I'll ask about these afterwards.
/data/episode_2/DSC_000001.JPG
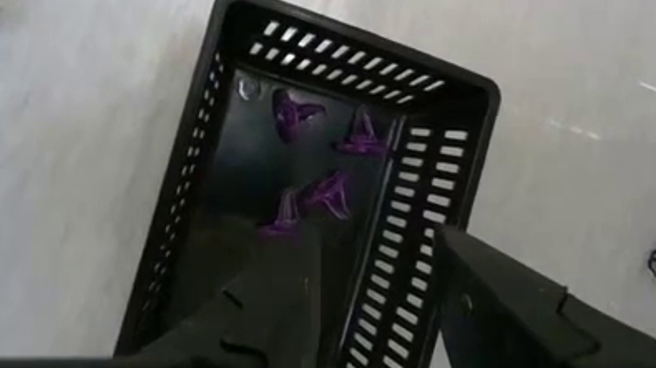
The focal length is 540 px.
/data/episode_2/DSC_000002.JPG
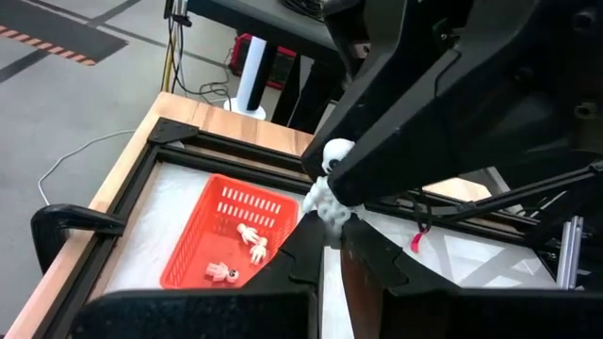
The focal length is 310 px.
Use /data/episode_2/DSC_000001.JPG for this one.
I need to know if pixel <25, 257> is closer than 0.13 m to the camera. Nope
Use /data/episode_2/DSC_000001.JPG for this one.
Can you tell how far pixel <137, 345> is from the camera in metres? Pixel <137, 345> sits about 0.193 m away.
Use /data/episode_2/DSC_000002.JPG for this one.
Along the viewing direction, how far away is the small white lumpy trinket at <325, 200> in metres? It's 0.099 m away.
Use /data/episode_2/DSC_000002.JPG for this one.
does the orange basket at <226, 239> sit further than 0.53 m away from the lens Nope
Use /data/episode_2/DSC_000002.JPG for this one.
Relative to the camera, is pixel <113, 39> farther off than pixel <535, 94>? Yep
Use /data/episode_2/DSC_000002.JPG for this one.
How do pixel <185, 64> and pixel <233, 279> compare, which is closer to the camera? Pixel <233, 279> is nearer the lens.
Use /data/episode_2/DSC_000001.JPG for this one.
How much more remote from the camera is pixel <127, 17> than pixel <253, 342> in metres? Approximately 0.151 m.
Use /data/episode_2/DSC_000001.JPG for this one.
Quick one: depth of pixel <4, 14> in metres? Estimated at 0.201 m.
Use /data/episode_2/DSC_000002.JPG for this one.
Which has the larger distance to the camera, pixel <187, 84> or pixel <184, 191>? That's pixel <187, 84>.
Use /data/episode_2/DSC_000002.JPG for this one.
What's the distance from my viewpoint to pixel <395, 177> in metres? It's about 0.088 m away.
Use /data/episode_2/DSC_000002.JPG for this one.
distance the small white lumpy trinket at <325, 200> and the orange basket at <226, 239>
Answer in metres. Straight line: 0.295 m.
